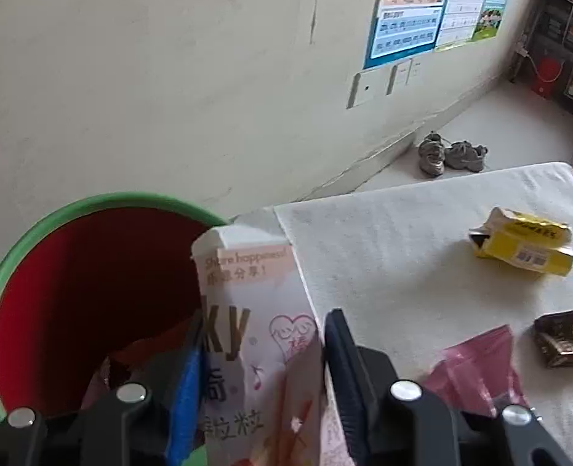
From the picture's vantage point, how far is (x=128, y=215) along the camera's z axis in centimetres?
32.1

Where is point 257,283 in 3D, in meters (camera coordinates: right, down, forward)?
(-0.008, 0.014, 0.106)

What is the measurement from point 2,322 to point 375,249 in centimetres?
33.7

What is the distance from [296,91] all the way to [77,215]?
478 mm

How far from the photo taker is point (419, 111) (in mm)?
1181

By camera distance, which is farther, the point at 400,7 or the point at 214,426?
the point at 400,7

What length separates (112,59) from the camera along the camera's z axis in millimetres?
366

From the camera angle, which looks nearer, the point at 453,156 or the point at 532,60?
the point at 453,156

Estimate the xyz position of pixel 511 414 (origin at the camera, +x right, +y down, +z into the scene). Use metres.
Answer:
(0.049, 0.039, 0.065)

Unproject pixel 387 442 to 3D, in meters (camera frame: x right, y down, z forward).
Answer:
(0.021, 0.043, 0.067)

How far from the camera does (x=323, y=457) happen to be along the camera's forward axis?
9.2cm

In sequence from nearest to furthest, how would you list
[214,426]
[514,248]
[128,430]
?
[128,430] < [214,426] < [514,248]

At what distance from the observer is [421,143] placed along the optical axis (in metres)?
1.27

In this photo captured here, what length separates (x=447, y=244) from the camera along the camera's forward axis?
0.36 m

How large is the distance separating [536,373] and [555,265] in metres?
0.12

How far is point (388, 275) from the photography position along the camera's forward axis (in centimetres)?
32.9

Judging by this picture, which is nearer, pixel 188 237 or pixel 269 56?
pixel 188 237

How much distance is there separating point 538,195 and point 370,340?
35.9 centimetres

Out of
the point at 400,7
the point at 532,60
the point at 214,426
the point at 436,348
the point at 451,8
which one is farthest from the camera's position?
the point at 532,60

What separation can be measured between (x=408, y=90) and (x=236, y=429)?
3.598ft

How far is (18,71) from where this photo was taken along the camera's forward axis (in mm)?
287

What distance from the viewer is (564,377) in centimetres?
26.6

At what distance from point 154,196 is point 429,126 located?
126.2 cm
